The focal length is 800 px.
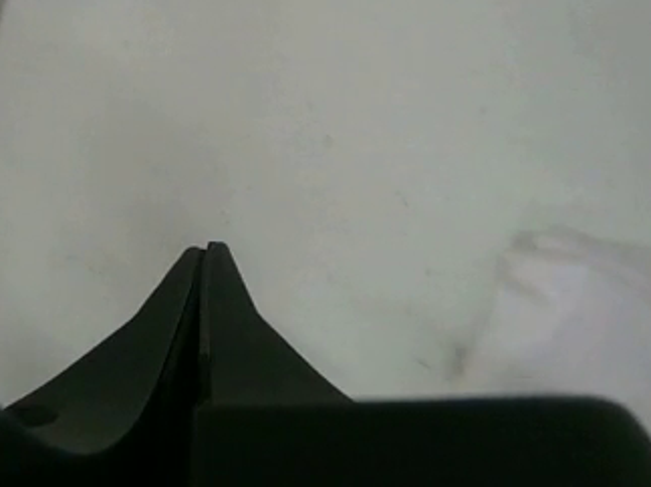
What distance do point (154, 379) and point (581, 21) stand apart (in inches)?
10.18

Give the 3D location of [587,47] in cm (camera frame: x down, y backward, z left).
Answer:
(-7.2, -29.6, -9.5)

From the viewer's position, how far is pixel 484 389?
0.31 m

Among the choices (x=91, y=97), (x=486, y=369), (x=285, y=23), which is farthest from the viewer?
(x=91, y=97)

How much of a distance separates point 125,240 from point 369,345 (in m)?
0.19

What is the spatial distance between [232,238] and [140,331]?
31.0 centimetres

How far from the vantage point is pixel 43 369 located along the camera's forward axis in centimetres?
52.4

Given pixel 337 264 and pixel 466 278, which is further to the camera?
pixel 337 264

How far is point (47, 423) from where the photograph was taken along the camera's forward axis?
0.233 ft

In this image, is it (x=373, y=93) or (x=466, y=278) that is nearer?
(x=466, y=278)

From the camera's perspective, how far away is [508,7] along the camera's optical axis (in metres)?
0.32

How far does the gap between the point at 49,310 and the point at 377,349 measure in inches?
10.87

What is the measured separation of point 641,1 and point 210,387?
256mm

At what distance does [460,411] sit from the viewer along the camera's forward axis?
0.116ft

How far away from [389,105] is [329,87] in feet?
0.13

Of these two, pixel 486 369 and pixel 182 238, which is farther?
pixel 182 238

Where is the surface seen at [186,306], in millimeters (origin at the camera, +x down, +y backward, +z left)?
(9, -112, 20)

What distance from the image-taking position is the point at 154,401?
0.08 meters

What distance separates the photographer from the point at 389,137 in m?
0.35

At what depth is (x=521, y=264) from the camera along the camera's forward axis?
0.30 meters

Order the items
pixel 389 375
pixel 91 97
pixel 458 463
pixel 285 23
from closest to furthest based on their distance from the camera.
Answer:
pixel 458 463
pixel 389 375
pixel 285 23
pixel 91 97

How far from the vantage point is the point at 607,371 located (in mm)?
282

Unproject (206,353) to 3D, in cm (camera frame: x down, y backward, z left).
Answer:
(1.3, -9.5, 1.4)
